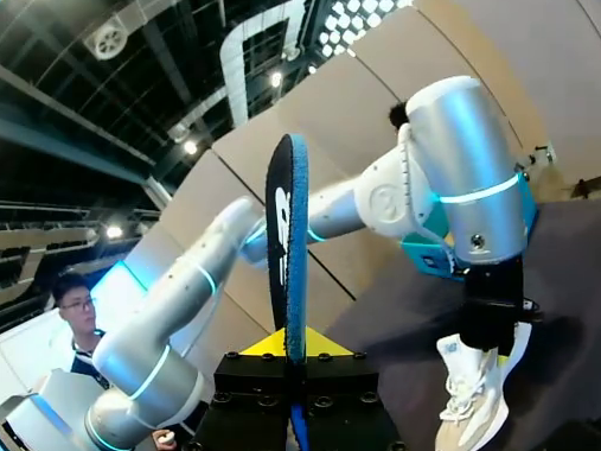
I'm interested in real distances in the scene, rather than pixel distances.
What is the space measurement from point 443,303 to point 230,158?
60.48 inches

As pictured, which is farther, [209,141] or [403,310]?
[209,141]

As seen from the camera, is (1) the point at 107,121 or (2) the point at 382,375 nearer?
(2) the point at 382,375

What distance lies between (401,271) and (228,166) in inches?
50.86

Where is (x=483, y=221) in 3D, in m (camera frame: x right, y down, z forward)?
(0.173, -0.006, 0.191)

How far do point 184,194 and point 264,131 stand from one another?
76.6 centimetres

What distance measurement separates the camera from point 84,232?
4.671 m

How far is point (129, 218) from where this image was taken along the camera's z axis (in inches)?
220.26

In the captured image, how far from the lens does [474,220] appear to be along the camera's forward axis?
0.649 ft

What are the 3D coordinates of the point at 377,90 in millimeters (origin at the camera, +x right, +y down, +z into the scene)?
(635, -1117, 1783)

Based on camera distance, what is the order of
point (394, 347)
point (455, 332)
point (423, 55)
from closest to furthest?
point (455, 332), point (394, 347), point (423, 55)

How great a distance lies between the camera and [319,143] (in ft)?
6.189

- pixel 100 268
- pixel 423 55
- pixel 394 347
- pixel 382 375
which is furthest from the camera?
pixel 100 268

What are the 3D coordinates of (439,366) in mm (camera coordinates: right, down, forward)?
(323, 319, 444)

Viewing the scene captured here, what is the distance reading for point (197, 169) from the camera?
5.450 feet

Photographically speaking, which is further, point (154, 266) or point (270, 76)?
point (270, 76)

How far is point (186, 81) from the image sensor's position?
14.115ft

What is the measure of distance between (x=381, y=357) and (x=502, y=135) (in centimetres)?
64.8

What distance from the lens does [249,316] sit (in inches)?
79.11

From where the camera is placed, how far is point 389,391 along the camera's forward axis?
490 millimetres

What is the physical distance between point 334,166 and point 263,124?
2.108ft

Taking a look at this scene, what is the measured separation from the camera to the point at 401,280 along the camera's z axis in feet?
2.796

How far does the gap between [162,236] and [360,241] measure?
1.618m
